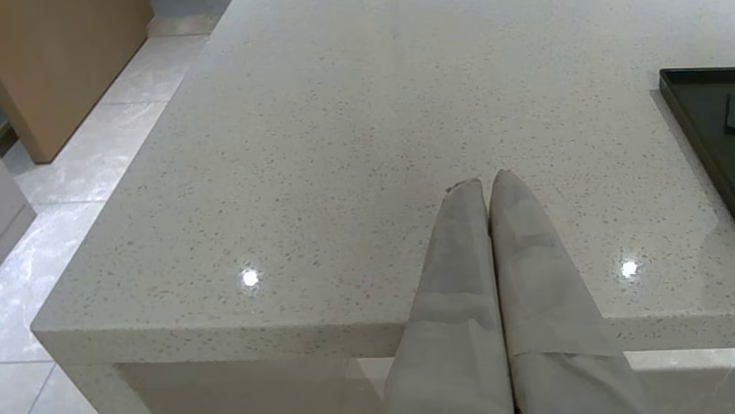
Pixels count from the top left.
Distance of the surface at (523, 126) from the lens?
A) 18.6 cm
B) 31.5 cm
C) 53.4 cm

C

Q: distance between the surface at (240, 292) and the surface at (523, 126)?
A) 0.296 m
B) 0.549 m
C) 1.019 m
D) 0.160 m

A

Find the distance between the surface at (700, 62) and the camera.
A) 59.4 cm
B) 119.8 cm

A

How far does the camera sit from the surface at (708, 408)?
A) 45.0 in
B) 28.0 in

A

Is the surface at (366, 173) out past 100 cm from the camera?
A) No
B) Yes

A

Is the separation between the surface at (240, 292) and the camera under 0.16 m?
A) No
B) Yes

A

